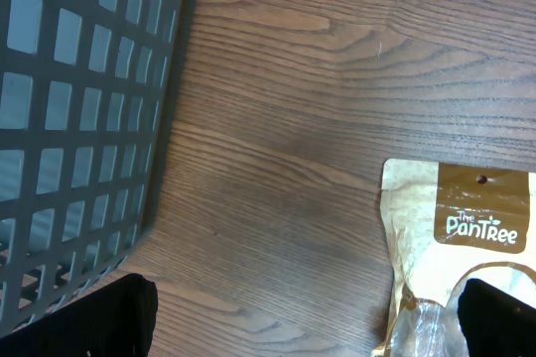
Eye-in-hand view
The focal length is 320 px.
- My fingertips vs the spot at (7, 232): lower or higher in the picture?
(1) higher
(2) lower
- 2
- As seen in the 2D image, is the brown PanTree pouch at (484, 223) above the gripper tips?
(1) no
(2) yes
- 2
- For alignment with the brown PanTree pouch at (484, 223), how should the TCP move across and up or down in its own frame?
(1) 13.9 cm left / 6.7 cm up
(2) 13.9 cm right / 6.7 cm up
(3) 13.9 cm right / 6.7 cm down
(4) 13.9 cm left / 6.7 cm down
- 3
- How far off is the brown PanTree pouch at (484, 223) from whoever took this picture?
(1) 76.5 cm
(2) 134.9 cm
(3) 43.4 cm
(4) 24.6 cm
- 4
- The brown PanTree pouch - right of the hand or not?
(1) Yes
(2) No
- 1
